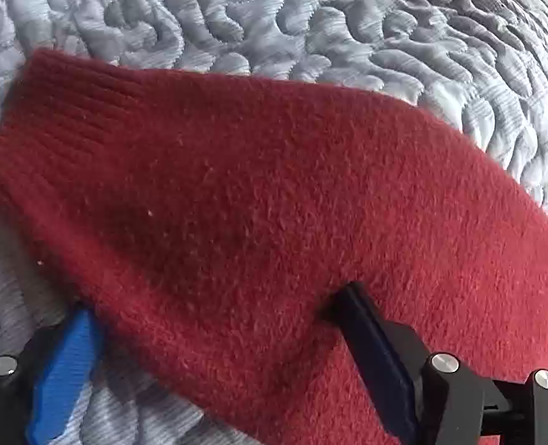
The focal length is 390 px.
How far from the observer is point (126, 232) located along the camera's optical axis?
109 mm

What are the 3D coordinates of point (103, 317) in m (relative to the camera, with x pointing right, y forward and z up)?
(-0.047, 0.099, -0.028)

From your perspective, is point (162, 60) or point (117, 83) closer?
point (117, 83)

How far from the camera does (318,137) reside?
0.116 metres

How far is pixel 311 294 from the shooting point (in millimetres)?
111

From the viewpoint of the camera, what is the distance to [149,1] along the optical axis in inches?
6.24

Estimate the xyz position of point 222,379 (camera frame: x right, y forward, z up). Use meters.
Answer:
(-0.014, 0.103, -0.045)

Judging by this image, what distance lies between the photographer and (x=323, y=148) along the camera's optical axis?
0.378 ft

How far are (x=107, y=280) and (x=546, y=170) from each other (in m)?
0.211

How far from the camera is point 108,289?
102mm

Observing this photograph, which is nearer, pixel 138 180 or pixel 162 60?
pixel 138 180

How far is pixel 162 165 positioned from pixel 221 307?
0.047m

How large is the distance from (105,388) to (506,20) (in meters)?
0.263

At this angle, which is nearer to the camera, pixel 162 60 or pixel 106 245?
pixel 106 245

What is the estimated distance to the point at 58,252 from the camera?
104 millimetres

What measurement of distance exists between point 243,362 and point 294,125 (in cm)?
7.3

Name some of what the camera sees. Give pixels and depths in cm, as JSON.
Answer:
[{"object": "ribbed cuff", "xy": [49, 134], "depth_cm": 12.1}]

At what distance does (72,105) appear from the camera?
0.125 meters
